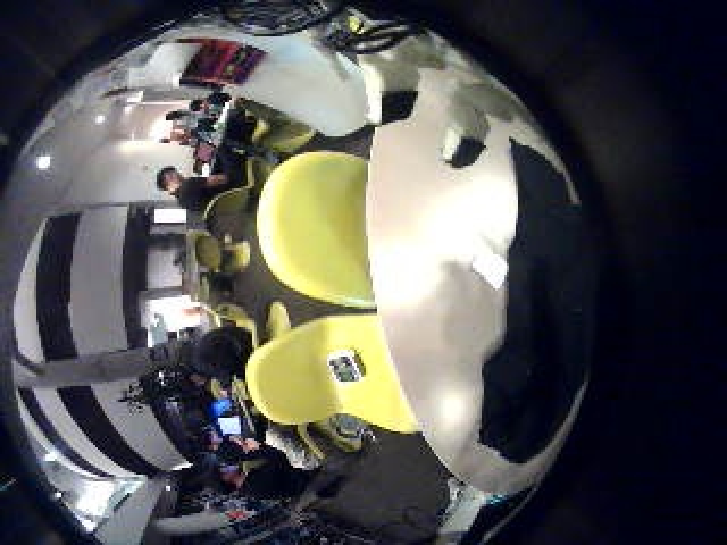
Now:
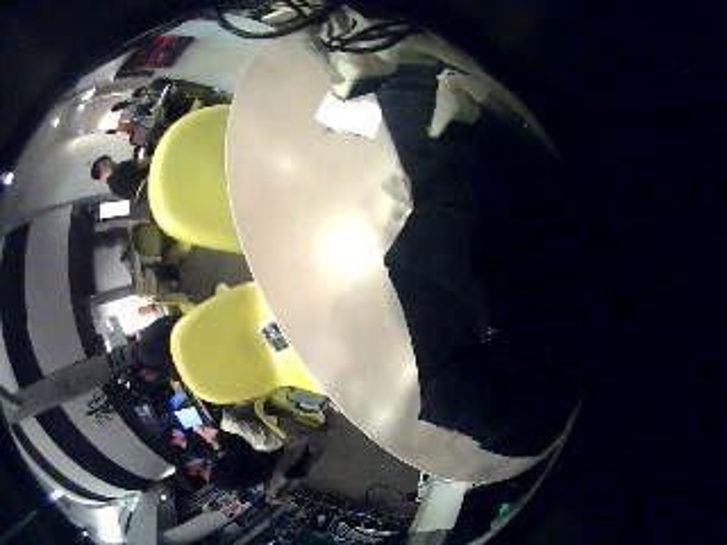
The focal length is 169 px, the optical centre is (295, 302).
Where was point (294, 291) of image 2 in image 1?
[423, 363]
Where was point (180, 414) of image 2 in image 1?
[223, 421]
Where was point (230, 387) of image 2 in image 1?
[292, 408]
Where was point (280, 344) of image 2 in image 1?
[349, 376]
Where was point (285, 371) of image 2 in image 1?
[346, 400]
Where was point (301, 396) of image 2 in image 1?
[344, 421]
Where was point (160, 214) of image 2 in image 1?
[276, 260]
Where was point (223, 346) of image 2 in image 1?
[294, 371]
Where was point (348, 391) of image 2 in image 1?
[440, 427]
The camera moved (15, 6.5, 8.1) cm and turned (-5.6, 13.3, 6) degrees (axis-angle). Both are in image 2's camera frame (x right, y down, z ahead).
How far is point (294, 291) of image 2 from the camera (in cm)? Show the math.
Same point in image 1: (423, 363)
Lens distortion: too large to triangulate
Depth by eye ≈ 18.0 cm
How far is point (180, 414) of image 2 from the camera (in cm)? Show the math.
Same point in image 1: (223, 421)
Lens distortion: too large to triangulate
Depth by eye ≈ 103.5 cm
